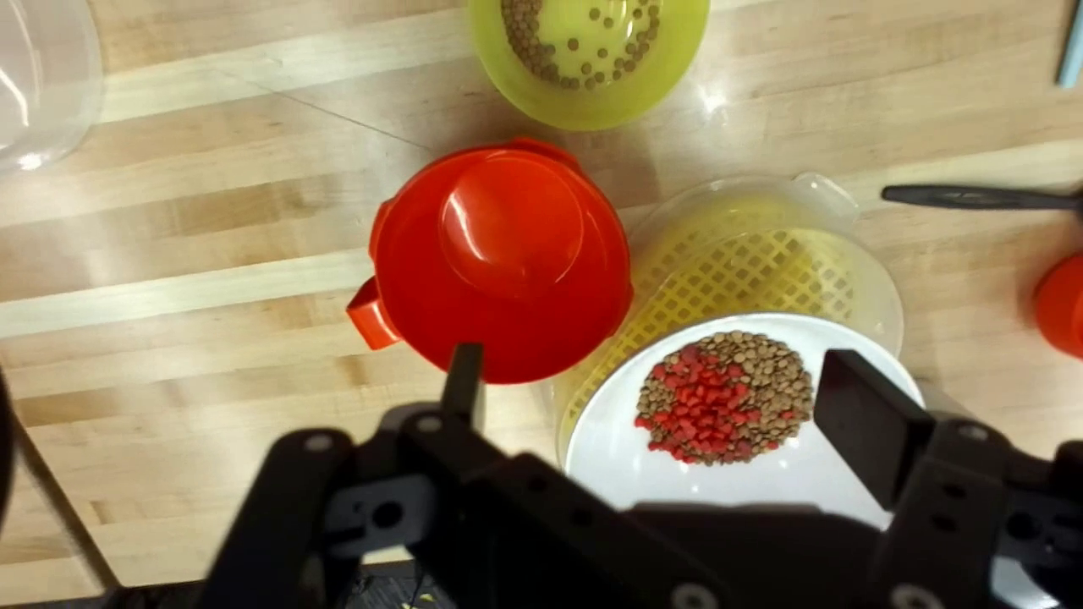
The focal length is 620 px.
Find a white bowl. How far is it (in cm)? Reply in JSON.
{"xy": [799, 474], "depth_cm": 36.4}
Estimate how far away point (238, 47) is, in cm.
36.1
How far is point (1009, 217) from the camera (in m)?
0.399
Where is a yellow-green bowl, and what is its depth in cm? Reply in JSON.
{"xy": [580, 108], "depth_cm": 35.2}
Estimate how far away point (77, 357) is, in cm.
45.6
